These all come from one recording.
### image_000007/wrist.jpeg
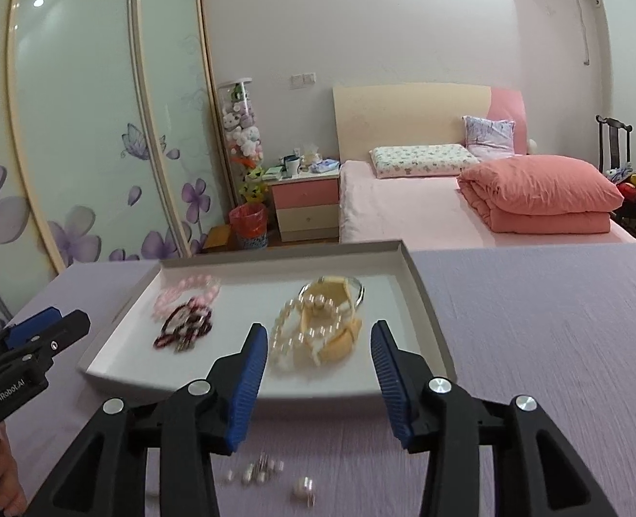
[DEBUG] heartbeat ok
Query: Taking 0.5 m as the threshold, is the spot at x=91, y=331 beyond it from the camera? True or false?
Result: False
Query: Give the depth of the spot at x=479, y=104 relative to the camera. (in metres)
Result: 1.74 m
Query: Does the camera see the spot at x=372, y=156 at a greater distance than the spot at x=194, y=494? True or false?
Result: True
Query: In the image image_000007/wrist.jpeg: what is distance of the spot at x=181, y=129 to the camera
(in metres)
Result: 1.57 m
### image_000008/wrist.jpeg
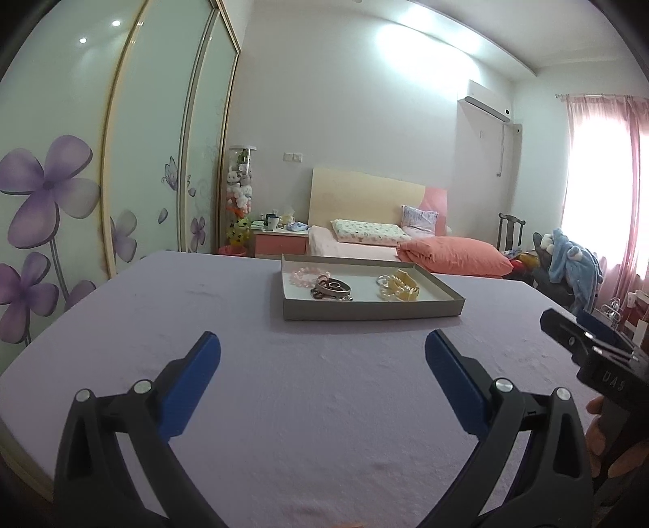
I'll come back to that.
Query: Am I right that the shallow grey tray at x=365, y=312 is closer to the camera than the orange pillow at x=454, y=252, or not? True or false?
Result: True
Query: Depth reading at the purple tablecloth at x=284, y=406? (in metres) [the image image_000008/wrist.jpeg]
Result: 0.21 m
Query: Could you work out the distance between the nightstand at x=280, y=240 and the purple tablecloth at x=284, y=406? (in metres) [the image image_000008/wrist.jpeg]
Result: 1.95 m
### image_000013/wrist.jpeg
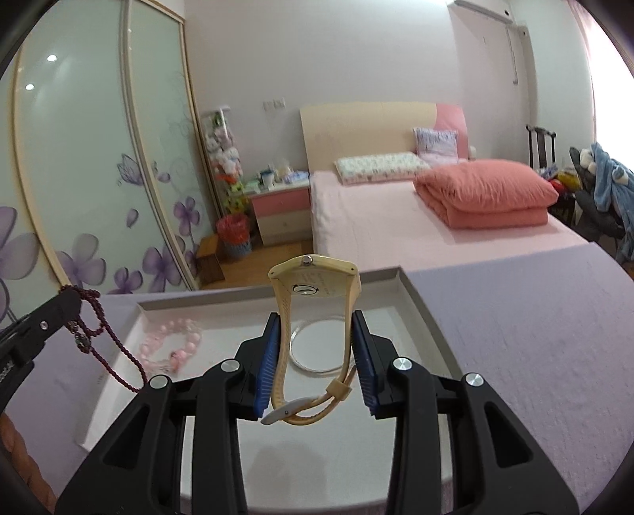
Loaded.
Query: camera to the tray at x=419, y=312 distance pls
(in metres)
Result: 0.20 m
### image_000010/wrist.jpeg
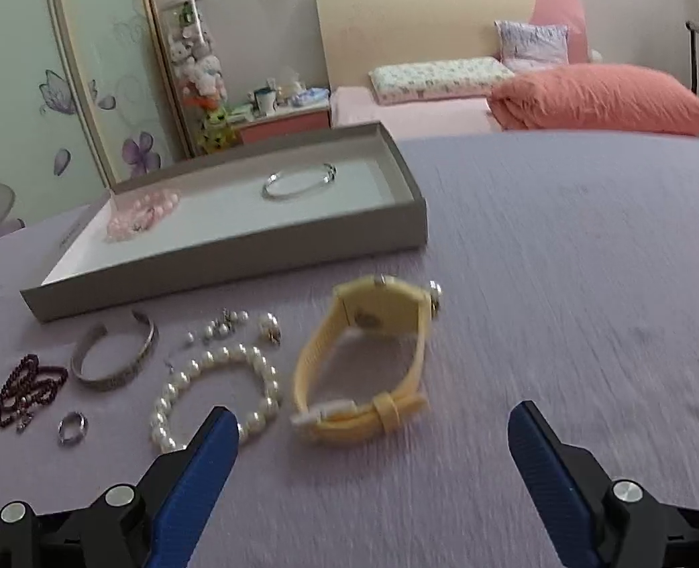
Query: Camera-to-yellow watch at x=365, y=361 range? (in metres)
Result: 0.21 m
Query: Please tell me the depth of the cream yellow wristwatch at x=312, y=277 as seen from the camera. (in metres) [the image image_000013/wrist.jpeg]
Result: 0.12 m
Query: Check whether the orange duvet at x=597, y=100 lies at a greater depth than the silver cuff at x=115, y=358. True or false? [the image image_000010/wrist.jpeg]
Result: True
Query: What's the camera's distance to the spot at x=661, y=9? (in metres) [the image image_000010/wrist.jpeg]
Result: 1.64 m
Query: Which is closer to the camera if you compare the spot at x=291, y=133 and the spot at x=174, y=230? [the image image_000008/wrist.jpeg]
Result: The spot at x=174, y=230
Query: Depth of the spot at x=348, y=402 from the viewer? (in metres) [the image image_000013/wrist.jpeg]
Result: 0.17 m
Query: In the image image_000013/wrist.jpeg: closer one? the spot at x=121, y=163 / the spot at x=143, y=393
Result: The spot at x=143, y=393
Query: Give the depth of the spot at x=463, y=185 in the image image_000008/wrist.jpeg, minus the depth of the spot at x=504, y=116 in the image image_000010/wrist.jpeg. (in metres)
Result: 1.16 m
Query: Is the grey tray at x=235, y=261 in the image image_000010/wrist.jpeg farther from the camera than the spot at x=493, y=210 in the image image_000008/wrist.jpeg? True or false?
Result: False
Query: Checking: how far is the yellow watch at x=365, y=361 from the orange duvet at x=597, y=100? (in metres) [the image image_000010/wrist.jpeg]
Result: 1.17 m
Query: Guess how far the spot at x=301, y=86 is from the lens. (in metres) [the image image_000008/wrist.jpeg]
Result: 1.98 m
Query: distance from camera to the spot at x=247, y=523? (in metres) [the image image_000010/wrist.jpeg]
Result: 0.15 m
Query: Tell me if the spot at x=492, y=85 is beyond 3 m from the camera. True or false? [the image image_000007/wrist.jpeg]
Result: False
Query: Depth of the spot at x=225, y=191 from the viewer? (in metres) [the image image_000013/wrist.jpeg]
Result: 1.96 m
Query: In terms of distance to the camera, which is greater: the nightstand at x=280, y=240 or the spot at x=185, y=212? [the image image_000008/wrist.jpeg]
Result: The nightstand at x=280, y=240
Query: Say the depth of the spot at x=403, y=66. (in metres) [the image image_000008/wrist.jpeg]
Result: 1.97 m
